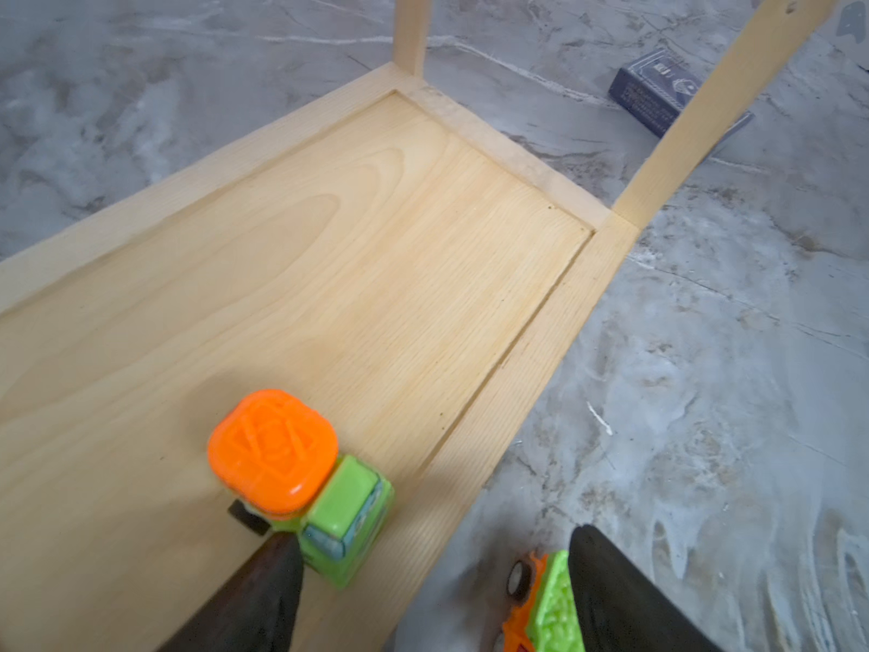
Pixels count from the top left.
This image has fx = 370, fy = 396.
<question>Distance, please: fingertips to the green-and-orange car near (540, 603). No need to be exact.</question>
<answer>5 cm.</answer>
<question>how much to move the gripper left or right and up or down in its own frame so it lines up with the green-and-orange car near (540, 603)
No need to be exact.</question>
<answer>Right by 3 cm, down by 4 cm.</answer>
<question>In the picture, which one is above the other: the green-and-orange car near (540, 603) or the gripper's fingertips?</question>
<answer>The gripper's fingertips.</answer>
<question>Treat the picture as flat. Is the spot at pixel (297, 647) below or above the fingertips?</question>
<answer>Below.</answer>
